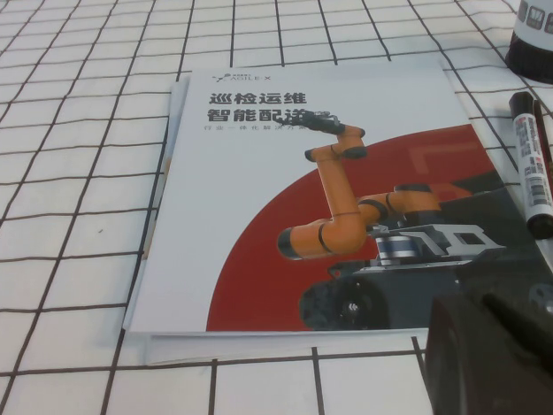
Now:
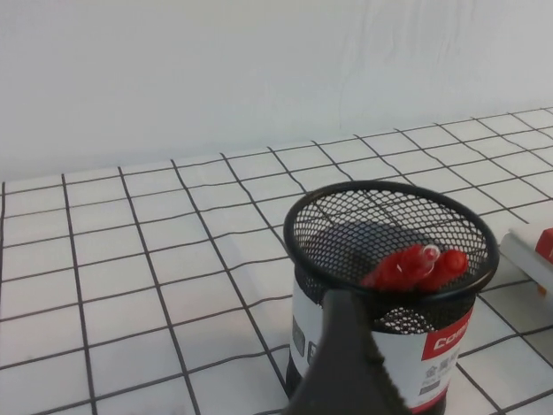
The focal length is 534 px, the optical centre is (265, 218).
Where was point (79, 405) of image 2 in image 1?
[380, 55]
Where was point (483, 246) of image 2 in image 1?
out of view
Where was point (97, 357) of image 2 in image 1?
[387, 41]
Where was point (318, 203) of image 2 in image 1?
out of view
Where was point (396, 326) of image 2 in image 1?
out of view
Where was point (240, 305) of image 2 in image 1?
[476, 29]
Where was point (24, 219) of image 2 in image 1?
out of view
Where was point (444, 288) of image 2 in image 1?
out of view
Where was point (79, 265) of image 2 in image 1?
[368, 8]
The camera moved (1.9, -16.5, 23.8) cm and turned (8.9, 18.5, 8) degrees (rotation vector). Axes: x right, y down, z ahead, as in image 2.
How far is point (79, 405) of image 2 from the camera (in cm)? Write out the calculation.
In image 1: (380, 55)
Lens distortion: small
With the camera's turn undone = (380, 55) rotated by (-8.9, -18.5, -8) degrees = (188, 142)
Shift in y = 142 - 405 = -263 px
Pixels from centre = 142 - 218 = -76 px
Depth = (focal length * move down - pixels from centre * move ahead) / shift = (534 * (-16.5) - (-76) * 23.8) / (-263) = (-8811 - (-1808.8)) / (-263) = -7002.2 / (-263) = 26.6 cm
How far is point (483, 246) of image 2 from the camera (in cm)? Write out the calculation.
In image 1: out of view, so can't triangulate
Depth ≈ 23.3 cm
